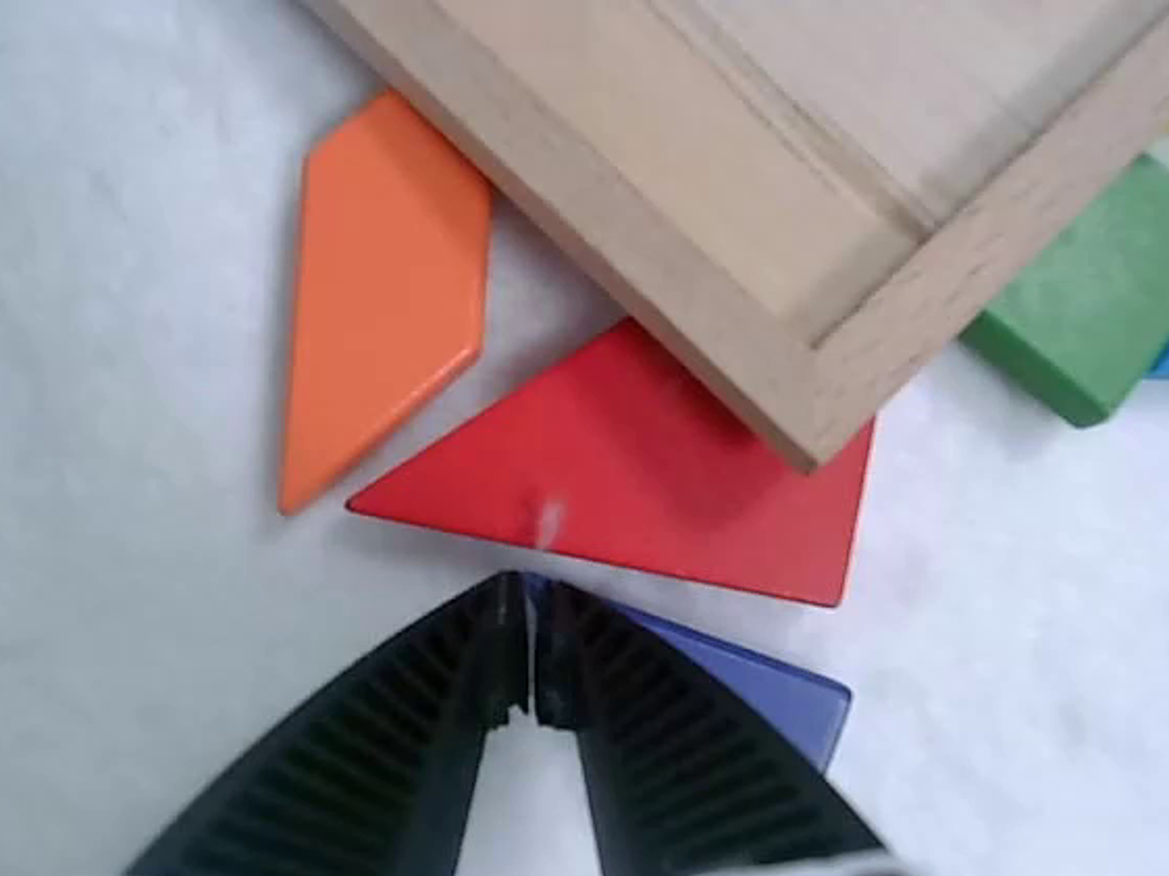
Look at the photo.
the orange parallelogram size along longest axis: 5 cm
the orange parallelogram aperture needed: 3 cm
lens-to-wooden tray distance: 13 cm
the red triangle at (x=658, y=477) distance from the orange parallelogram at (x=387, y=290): 5 cm
